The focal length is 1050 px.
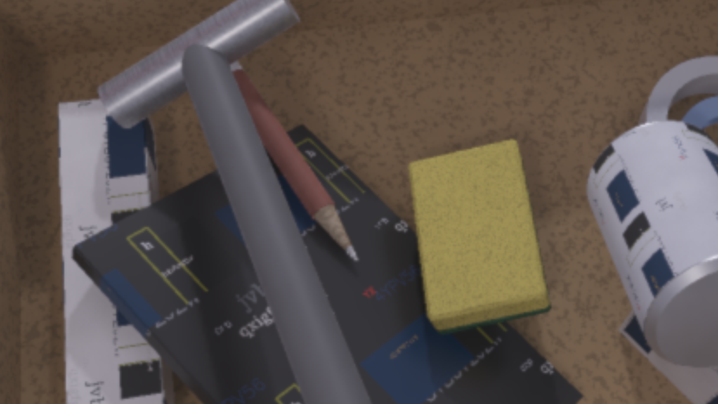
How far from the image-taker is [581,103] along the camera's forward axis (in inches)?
25.62

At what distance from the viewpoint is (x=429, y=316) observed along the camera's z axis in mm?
545

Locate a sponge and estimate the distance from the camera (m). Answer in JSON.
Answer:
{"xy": [477, 238], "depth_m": 0.555}

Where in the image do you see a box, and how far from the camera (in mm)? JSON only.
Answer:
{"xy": [96, 330], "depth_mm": 548}

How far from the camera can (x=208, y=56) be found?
0.560 metres

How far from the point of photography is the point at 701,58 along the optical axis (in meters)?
0.637

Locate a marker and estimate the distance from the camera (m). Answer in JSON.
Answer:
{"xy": [292, 162], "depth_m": 0.591}

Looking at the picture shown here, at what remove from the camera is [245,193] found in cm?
49.6

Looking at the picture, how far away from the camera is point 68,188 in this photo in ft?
1.906

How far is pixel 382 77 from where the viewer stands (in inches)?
25.89
